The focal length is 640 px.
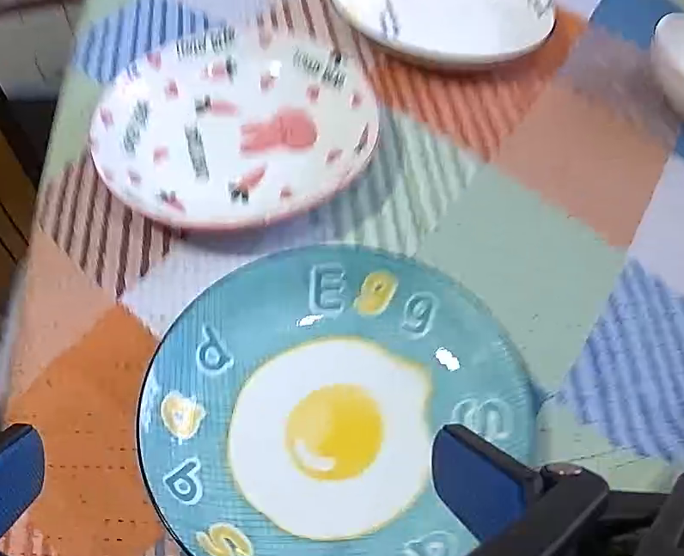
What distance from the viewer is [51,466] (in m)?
0.317

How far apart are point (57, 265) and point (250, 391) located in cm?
16.0

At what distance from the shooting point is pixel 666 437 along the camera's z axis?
0.342 m

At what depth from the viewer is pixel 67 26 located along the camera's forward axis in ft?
4.553

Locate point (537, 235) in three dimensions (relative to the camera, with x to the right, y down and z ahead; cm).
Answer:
(13.2, -2.9, 41.9)

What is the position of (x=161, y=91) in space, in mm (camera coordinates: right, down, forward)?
(-134, -143, 463)

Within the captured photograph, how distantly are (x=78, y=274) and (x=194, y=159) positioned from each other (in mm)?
115

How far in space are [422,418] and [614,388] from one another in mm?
123

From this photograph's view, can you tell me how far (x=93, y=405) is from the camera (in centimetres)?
33.9

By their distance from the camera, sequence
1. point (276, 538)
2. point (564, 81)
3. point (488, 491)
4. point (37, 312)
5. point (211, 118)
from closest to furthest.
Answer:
point (488, 491)
point (276, 538)
point (37, 312)
point (211, 118)
point (564, 81)

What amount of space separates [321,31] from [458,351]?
32.2cm

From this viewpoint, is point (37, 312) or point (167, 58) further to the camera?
point (167, 58)

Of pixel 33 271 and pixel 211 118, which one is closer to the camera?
pixel 33 271

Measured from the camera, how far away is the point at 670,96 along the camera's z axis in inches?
18.55

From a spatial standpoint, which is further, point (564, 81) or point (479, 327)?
point (564, 81)

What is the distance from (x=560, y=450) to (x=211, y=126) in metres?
0.321

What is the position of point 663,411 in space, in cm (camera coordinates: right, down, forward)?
(19.9, 7.8, 35.1)

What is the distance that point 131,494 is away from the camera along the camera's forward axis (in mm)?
313

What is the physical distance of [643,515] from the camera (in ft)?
0.279

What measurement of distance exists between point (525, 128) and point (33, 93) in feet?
4.860

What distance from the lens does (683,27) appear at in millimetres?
484

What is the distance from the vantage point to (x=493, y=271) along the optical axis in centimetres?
40.2

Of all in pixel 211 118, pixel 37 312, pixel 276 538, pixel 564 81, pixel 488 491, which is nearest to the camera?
pixel 488 491
